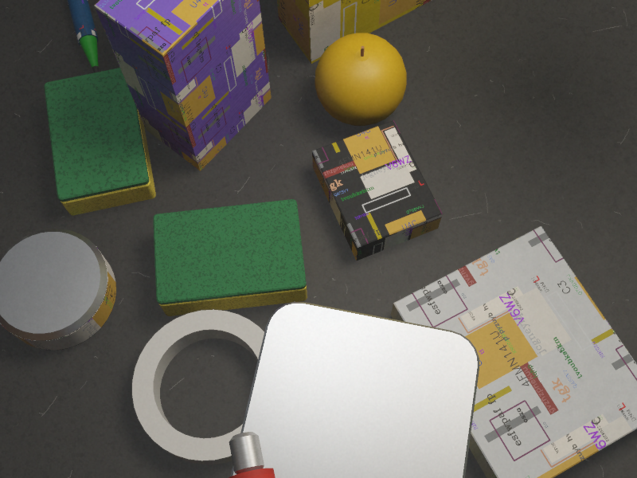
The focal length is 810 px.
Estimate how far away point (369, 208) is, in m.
0.607
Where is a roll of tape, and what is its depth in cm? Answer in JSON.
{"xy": [156, 368], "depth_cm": 56.9}
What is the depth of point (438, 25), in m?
0.703
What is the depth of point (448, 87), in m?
0.679
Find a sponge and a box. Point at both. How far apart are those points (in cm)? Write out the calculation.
Sponge: at (228, 257), depth ≈ 58.7 cm
Box: at (190, 68), depth ≈ 54.2 cm
Gap in the image plane ≈ 12.9 cm
Depth gap = 58.7 - 54.2 = 4.5 cm
Straight-line distance = √(gap in the image plane² + depth gap²) = √(12.9² + 4.5²) = 13.7 cm
